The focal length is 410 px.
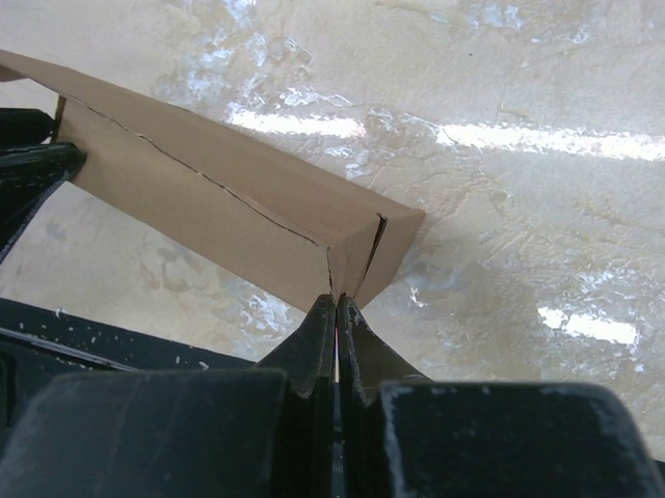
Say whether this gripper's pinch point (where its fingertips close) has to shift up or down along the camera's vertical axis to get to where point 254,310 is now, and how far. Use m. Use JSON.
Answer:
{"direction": "down", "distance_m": 0.021}

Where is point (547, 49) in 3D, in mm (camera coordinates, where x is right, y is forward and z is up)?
(108, 211, 108)

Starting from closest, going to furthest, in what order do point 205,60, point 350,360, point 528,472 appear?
1. point 528,472
2. point 350,360
3. point 205,60

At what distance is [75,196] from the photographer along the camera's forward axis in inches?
13.01

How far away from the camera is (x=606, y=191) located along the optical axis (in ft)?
0.687

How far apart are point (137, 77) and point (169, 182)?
0.535ft

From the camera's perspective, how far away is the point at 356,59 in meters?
0.244

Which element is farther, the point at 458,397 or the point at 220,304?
the point at 220,304

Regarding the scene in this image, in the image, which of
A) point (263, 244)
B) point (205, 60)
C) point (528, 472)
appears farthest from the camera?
point (205, 60)

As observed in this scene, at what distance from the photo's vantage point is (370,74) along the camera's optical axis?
0.794 ft

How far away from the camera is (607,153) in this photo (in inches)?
8.16

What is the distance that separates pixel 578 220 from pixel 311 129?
0.534 ft

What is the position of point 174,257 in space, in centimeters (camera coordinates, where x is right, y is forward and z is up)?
(-12.5, 30.4, -0.2)

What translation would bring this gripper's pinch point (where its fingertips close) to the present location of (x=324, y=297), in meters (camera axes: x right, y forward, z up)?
(-0.004, -0.007, 0.003)

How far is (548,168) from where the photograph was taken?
0.217 meters

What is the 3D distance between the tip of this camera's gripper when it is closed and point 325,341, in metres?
0.052

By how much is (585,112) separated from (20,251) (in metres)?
0.444

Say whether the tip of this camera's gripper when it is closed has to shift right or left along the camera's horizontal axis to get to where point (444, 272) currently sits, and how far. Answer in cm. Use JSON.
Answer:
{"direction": "right", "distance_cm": 6.2}

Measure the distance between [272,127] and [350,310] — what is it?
0.593ft

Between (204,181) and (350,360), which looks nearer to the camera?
(350,360)

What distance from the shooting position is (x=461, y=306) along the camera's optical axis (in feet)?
0.787

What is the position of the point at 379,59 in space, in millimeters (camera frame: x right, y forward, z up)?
(23, 239, 115)

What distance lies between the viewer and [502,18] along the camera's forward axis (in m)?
0.216

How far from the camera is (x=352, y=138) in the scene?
0.820 feet

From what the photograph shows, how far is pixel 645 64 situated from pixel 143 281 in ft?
1.130

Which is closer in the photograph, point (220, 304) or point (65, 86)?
point (65, 86)

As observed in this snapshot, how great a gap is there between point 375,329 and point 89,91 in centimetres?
20.1
